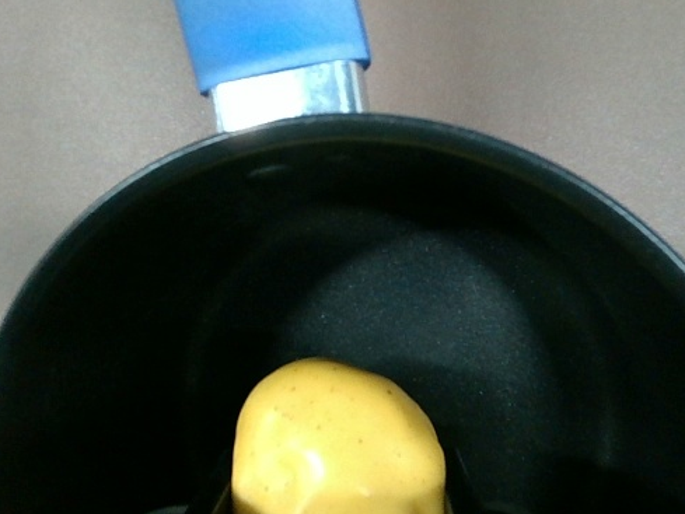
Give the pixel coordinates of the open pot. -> (598, 359)
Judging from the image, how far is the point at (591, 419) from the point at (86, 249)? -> About 5.9 inches
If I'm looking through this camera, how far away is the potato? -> About 4.8 inches
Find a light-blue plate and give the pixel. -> Light-blue plate not visible
